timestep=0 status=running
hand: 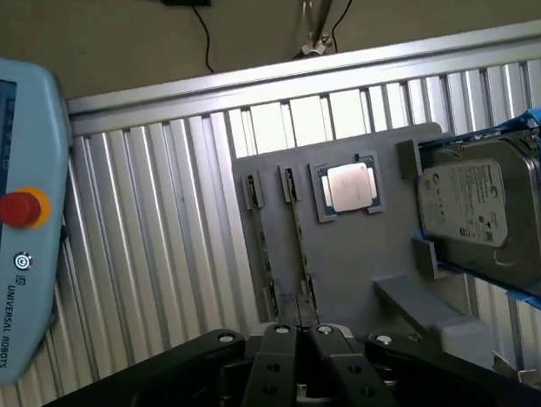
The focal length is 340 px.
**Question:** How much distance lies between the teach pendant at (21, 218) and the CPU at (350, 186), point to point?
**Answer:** 28.7 centimetres

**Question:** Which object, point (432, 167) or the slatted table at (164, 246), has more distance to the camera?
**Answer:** the slatted table at (164, 246)

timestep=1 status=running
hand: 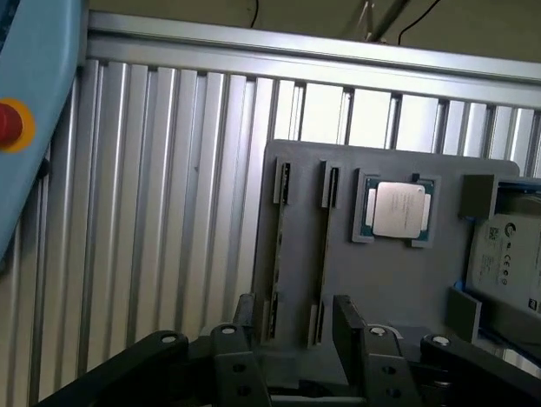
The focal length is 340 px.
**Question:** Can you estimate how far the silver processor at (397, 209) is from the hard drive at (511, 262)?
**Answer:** 8.2 centimetres

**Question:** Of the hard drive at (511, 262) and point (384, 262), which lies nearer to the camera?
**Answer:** the hard drive at (511, 262)

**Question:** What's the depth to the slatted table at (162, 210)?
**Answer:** 28.3 centimetres

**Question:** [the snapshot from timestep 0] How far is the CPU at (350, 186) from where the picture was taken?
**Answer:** 32.2 centimetres

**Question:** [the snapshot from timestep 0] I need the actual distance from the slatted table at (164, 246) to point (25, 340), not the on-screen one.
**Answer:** 15.0 centimetres

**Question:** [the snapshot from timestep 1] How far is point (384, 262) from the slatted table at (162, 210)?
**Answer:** 18.8 centimetres

